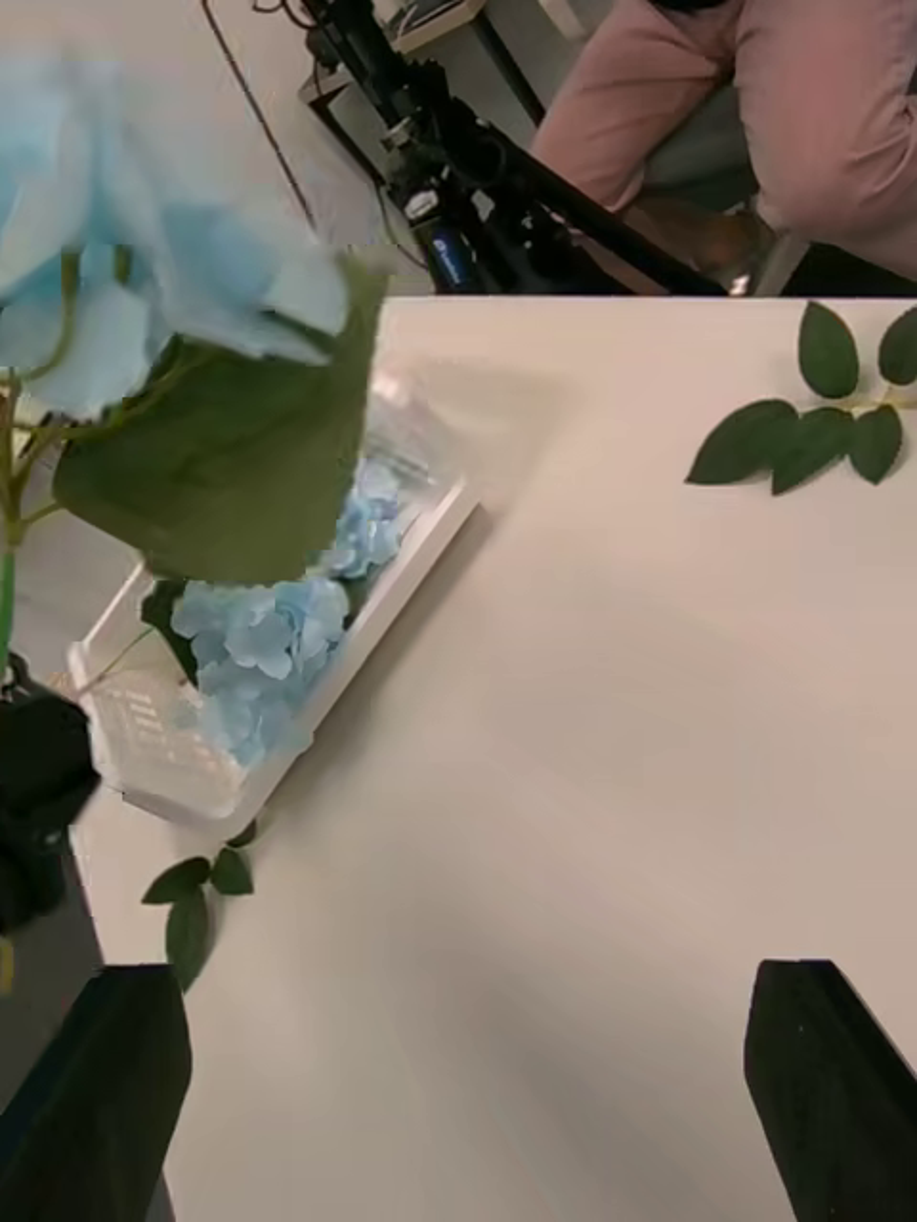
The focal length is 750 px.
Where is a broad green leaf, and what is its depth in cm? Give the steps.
Pixel: (830, 358)
Opposite edges: (829, 310), (829, 398)
Size in the image = 398 - 310 = 88 px
True size ≈ 5.0 cm
Distance from the camera = focal length * true size / size in the image = 750 * 5.0 / 88 = 42.6 cm
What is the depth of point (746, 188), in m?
1.19
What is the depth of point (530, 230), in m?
0.87
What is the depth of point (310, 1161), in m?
0.43
